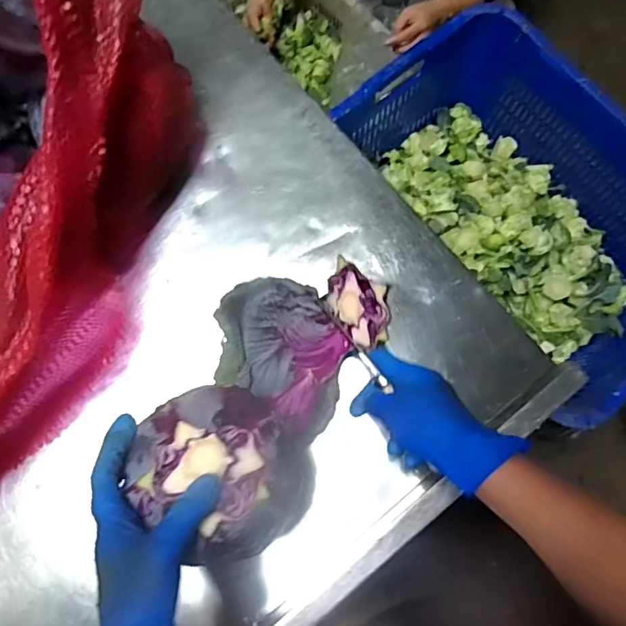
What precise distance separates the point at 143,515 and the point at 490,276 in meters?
0.738

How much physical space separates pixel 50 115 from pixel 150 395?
0.295 meters

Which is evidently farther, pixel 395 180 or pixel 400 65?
pixel 395 180

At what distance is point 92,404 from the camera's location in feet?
1.761

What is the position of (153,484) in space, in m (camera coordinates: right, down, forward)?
(-0.114, 0.123, 0.371)

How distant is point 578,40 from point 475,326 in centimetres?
175.5

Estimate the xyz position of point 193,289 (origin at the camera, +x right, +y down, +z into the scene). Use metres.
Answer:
(-0.127, -0.025, 0.552)

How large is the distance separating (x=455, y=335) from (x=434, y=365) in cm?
3.9

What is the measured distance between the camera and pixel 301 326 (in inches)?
20.08

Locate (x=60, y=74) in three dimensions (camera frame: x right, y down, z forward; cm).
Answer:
(-18.5, -17.5, 38.0)

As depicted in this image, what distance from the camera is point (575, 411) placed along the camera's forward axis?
708mm

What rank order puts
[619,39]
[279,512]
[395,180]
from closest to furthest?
[279,512] → [395,180] → [619,39]

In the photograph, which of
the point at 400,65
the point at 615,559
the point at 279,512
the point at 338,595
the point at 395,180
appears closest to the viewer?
the point at 615,559

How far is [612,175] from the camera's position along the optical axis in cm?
88.3

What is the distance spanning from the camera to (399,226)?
21.68 inches

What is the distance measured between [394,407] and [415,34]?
783mm

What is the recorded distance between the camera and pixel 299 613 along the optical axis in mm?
443

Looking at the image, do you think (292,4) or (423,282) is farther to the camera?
(292,4)

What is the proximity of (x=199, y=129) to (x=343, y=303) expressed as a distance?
0.266 m

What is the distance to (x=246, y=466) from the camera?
0.382 meters

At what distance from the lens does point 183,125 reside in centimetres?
54.4

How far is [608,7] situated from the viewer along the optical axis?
1.665 m

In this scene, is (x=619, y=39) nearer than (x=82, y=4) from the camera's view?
No
